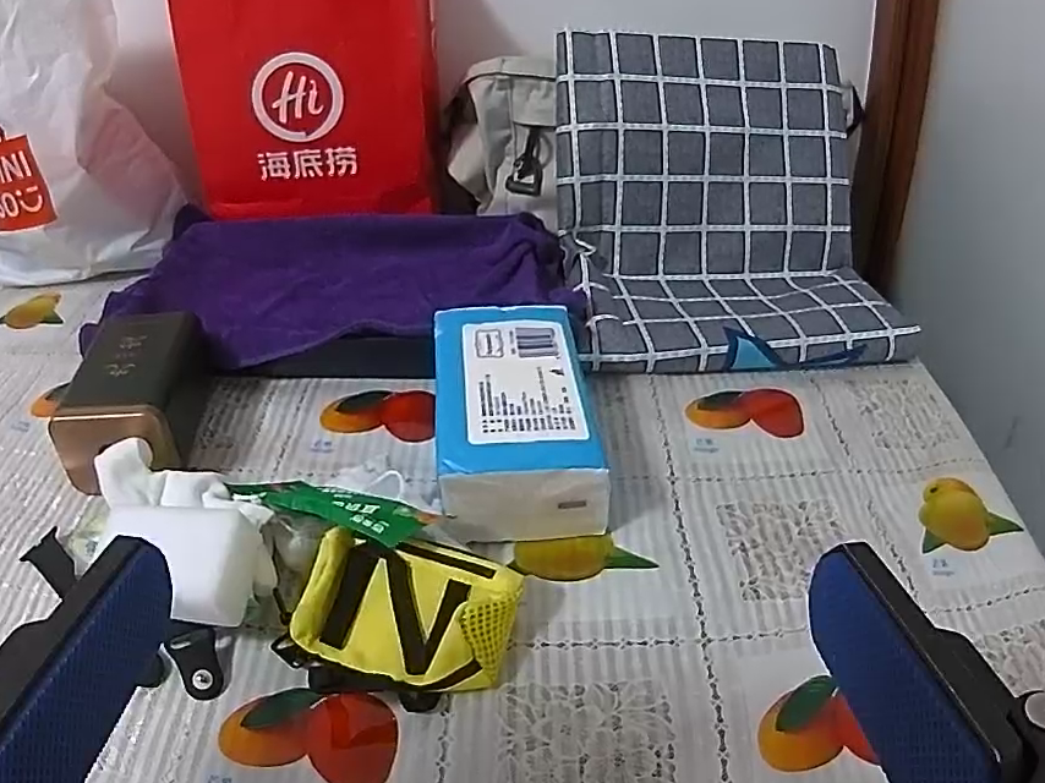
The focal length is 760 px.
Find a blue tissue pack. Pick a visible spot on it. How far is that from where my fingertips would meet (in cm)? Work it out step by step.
Where the fingertips would meet: pixel (498, 535), depth ≈ 12.9 cm
Blue tissue pack: pixel (520, 448), depth ≈ 38.7 cm
Forward = object depth - fingertip depth = 38.7 - 12.9 = 25.8 cm
Right of the fingertips ≈ 1.4 cm
Down from the fingertips ≈ 2.6 cm
Distance = sqrt(forward^2 + right^2 + down^2) = sqrt(25.8^2 + 1.4^2 + 2.6^2) = 26.0 cm
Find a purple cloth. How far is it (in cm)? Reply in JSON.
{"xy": [268, 288], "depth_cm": 64.7}
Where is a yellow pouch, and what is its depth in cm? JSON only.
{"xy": [425, 614], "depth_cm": 33.8}
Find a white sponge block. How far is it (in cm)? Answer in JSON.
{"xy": [214, 553], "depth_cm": 31.3}
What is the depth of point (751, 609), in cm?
35.4
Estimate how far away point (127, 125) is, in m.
0.640
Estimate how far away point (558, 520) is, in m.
0.398
